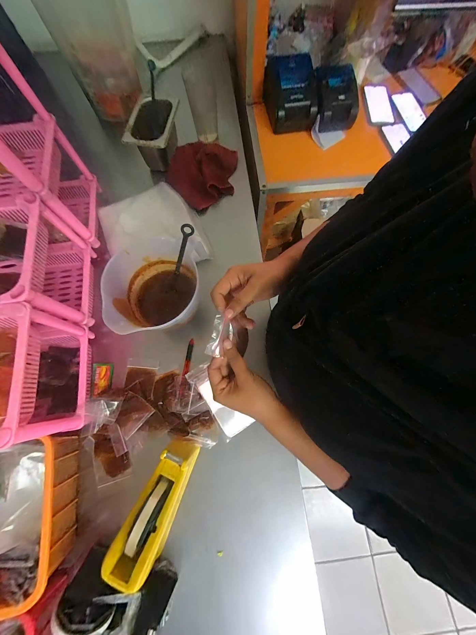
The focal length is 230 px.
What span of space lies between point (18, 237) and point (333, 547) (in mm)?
1698

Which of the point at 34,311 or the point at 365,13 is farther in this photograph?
the point at 365,13

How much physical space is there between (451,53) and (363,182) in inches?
23.91

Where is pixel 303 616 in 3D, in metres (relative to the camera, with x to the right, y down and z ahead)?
(0.127, 0.580, 0.443)

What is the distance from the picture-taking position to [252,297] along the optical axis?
31.1 cm

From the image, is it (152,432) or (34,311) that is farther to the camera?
(152,432)

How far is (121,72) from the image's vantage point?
67.0 centimetres

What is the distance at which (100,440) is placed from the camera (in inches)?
18.32

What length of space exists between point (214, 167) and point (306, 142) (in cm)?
39.7

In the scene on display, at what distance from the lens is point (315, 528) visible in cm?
116.0

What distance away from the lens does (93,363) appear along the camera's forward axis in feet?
1.63

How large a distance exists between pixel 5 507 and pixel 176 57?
51.54 inches

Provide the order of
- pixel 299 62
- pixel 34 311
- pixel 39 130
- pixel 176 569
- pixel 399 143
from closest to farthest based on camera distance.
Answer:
1. pixel 34 311
2. pixel 176 569
3. pixel 39 130
4. pixel 299 62
5. pixel 399 143

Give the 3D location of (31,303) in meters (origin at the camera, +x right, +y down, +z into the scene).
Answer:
(-0.334, -0.022, 0.369)

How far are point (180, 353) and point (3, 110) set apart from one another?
0.58 m

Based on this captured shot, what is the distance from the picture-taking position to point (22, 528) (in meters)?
0.37

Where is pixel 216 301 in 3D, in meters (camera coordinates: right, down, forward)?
(-0.031, -0.022, 0.317)

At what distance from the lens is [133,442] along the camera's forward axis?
1.474 feet

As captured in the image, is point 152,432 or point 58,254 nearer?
point 152,432

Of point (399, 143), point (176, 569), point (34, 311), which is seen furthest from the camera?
point (399, 143)

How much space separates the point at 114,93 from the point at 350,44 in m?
0.74

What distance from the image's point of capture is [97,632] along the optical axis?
319mm

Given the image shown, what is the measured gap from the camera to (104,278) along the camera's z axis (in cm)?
37.6
